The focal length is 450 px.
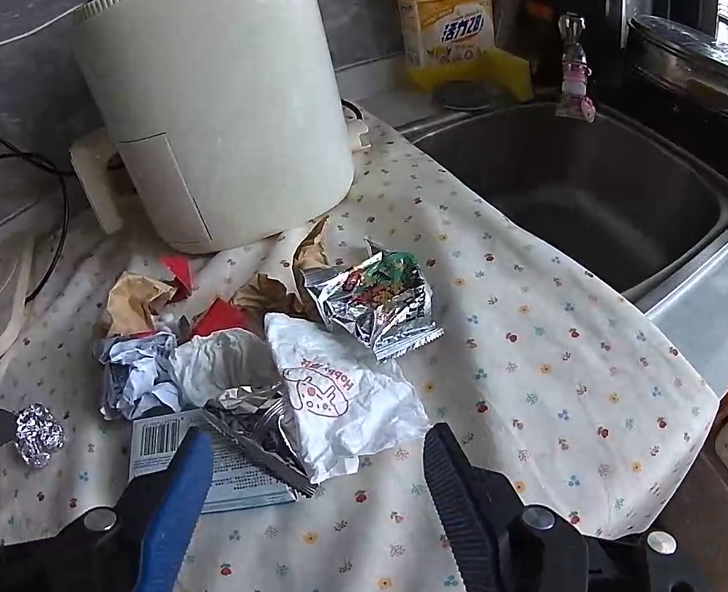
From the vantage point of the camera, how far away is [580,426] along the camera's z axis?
0.786ft

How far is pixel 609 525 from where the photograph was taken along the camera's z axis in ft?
0.681

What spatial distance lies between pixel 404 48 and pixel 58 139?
1.603 ft

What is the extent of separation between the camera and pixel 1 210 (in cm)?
44.9

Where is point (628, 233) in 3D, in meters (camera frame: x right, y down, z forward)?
(0.364, -0.087, 0.538)

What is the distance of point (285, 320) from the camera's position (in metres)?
0.280

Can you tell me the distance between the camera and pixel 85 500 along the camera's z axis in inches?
9.31

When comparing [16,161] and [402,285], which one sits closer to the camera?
[402,285]

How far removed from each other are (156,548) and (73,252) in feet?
1.574

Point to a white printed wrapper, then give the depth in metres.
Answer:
(346, 400), 0.246 metres

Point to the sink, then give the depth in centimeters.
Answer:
[573, 181], 58.5 centimeters

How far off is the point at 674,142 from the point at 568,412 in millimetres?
435

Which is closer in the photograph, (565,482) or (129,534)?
(129,534)

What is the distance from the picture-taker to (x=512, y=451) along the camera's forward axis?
0.766ft

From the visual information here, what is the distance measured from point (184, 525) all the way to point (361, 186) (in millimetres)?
377

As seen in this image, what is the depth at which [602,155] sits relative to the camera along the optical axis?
1.751 ft

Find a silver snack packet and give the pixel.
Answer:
(375, 298)

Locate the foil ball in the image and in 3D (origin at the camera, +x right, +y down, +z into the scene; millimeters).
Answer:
(40,435), at (-235, 101, 256)

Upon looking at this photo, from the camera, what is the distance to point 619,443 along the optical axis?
22.9 centimetres

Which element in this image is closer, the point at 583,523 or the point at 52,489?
the point at 583,523

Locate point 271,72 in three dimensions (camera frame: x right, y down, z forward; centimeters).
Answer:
(-6.5, -16.7, 29.9)
